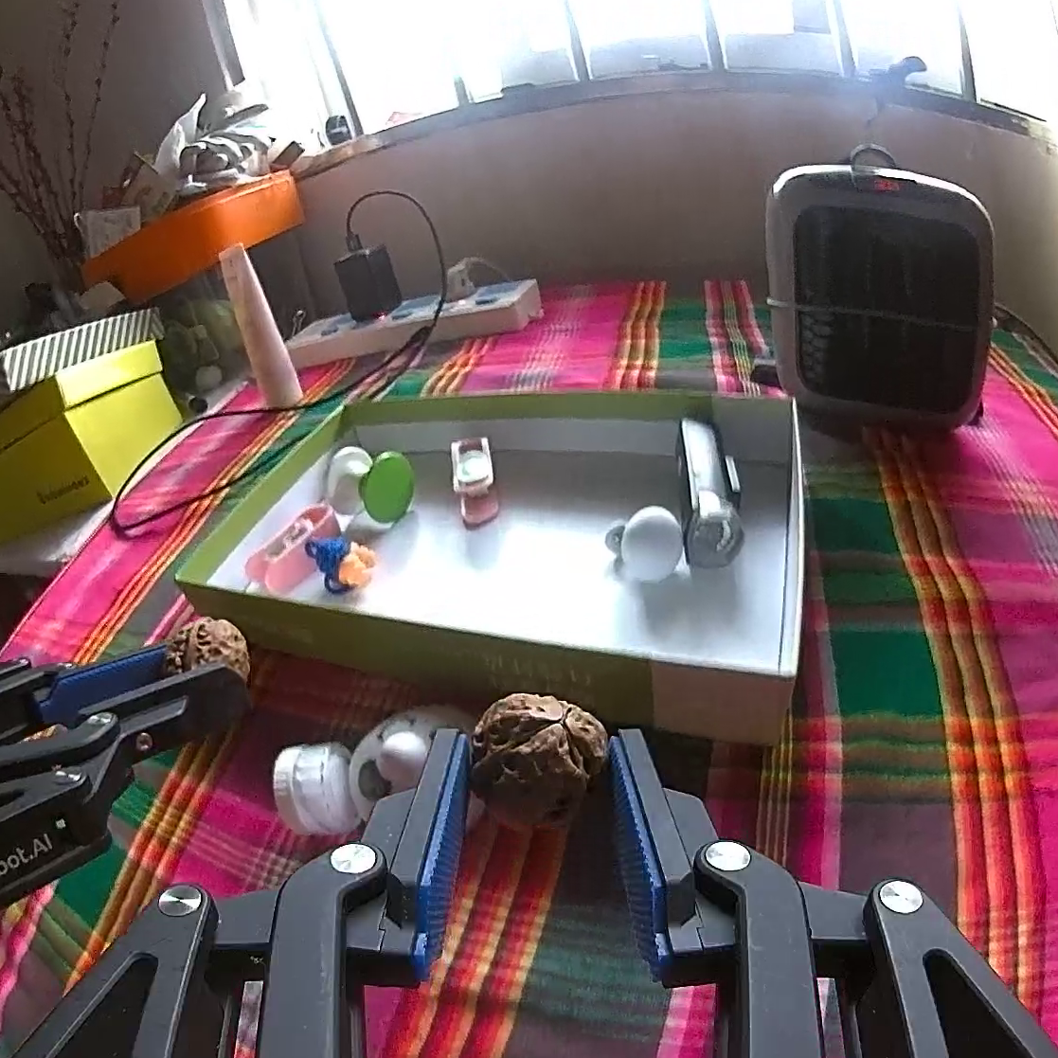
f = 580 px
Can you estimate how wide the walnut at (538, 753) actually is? 26 millimeters
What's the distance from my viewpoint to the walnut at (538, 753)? 107 millimeters
